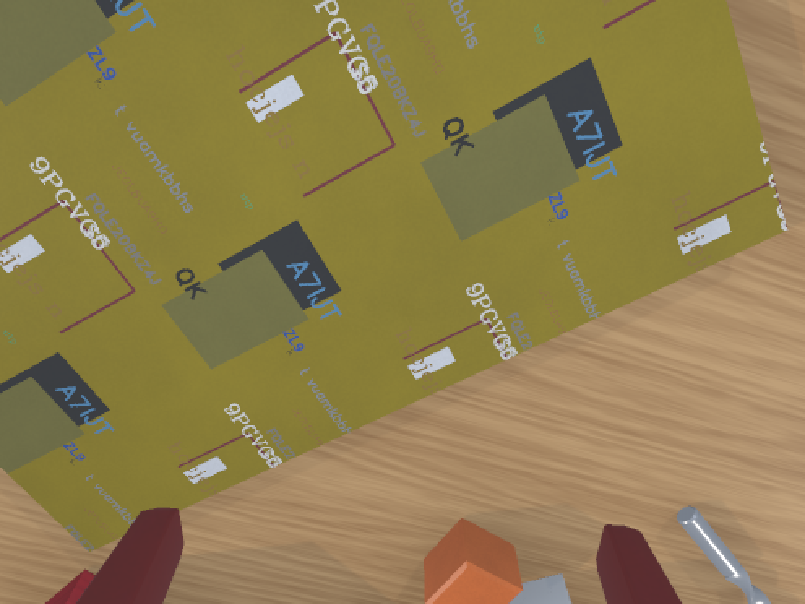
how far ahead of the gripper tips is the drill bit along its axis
Around 4.2 inches forward.

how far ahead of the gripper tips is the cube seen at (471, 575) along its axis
Around 3.6 inches forward.

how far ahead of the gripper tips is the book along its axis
Around 4.2 inches forward.

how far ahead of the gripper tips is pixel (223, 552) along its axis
Around 4.5 inches forward.

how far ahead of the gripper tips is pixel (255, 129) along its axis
Around 4.2 inches forward.

